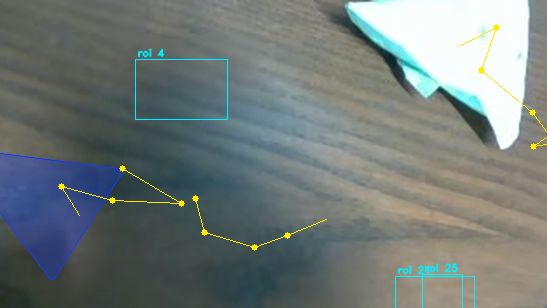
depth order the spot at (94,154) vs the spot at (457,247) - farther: the spot at (457,247)
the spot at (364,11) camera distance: 8.2 in
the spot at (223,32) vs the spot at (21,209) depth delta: 1.7 in
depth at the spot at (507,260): 8.8 in
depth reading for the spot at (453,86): 8.6 in
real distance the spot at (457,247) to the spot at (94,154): 5.4 in
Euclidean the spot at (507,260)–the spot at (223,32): 5.5 in
